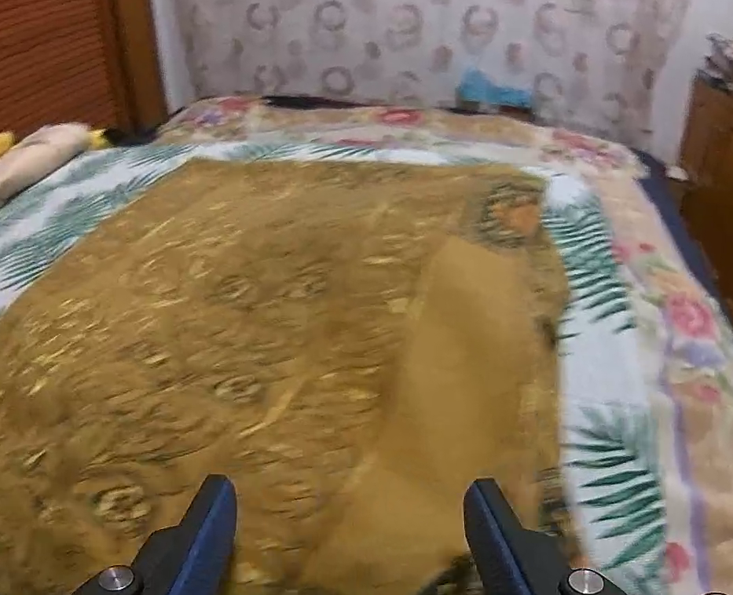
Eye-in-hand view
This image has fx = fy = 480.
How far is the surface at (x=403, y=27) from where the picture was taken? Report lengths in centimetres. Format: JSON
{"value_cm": 181.9}
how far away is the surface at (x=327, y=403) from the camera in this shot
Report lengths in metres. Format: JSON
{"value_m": 0.164}
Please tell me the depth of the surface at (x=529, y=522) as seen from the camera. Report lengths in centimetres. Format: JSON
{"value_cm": 11.6}
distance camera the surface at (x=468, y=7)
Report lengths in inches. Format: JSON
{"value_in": 67.4}
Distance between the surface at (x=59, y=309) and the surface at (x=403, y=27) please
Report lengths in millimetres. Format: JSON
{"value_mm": 2002}
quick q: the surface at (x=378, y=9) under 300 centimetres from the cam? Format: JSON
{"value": true}
